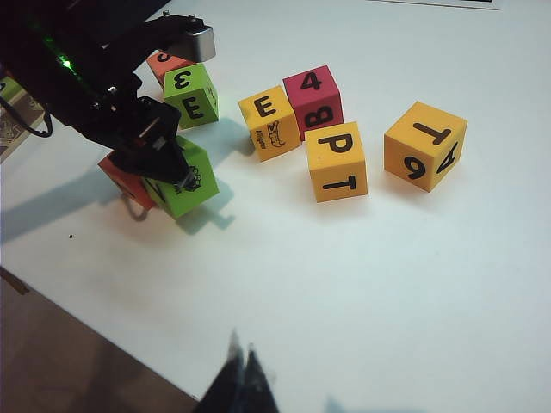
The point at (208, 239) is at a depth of 39.0 cm.
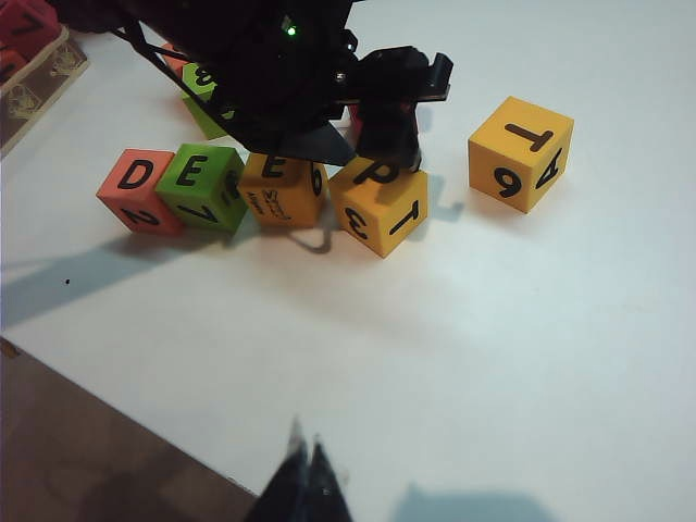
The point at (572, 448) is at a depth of 27.4 cm.
